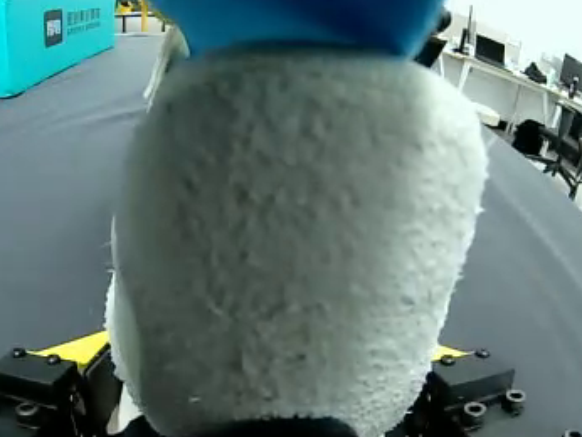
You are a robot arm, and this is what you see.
In this photo, does point [355, 128] lie less than 2 cm from the point the shot was taken from? Write 1 for yes and 0 for no.

0

Point [59, 37] from point [483, 71], distance?

360.7 cm

From the camera's viewpoint, is point [518, 382] closer in than point [59, 37]? Write 1 for yes and 0 for no.

1

how far point [0, 160] from point [42, 194]

8.0 cm

What's the depth of point [0, 160] in this frame?

21.1 cm

For this image, determine the depth of point [42, 194].

18.8 cm

